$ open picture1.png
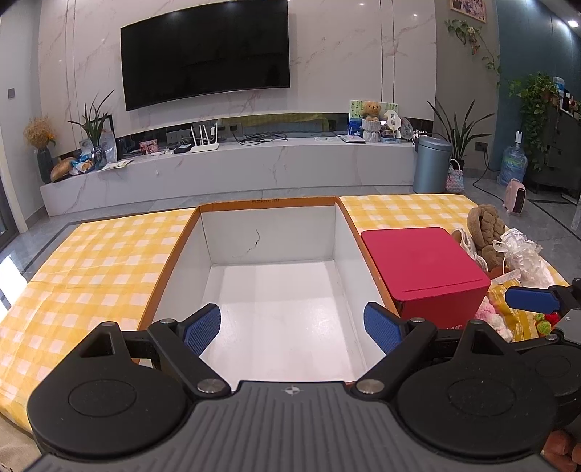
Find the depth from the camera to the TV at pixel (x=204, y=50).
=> Approx. 137 cm.
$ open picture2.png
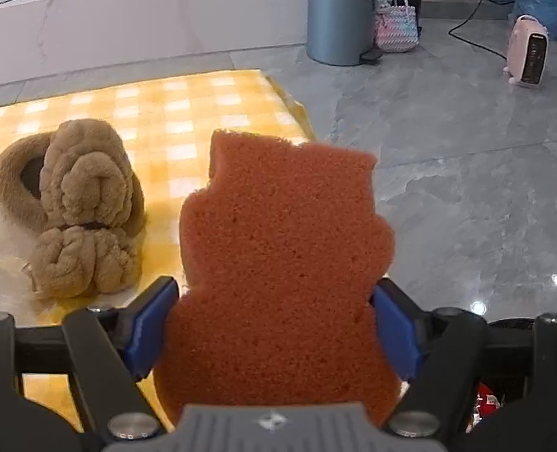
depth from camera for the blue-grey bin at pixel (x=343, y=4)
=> Approx. 144 cm.
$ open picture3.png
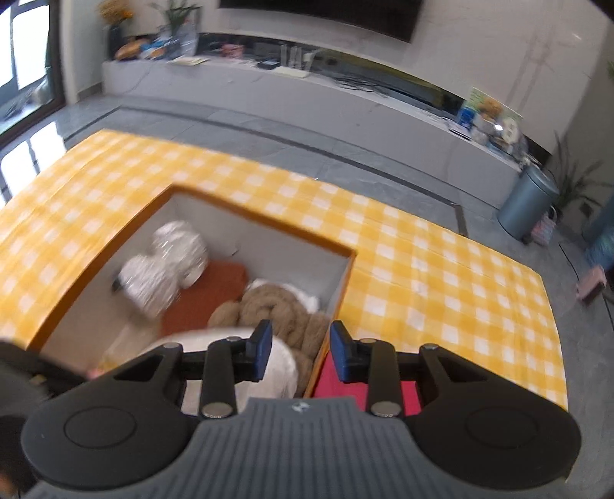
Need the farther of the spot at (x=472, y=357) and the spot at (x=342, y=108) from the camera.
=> The spot at (x=342, y=108).
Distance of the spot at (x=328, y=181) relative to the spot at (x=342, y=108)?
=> Approx. 50 cm.
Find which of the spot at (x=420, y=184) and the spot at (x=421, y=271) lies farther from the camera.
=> The spot at (x=420, y=184).
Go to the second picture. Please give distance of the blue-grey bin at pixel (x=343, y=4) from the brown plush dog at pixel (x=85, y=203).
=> Approx. 139 cm.
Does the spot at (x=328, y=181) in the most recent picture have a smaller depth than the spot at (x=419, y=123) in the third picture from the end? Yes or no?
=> Yes.
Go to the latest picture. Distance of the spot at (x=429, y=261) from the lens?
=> Approx. 44 cm.
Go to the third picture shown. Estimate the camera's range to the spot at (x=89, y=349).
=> Approx. 23 cm.
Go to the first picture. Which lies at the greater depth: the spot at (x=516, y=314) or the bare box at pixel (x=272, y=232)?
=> The bare box at pixel (x=272, y=232).
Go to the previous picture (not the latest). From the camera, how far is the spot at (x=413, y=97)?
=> Approx. 141 cm.
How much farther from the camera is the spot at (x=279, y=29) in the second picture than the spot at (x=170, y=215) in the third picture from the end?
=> 103 cm.
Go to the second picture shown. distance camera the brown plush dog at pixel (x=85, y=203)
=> Approx. 29 cm.
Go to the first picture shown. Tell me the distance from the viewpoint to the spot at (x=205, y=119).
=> Approx. 171 cm.
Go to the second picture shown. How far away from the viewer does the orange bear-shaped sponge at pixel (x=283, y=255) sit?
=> Approx. 12 cm.
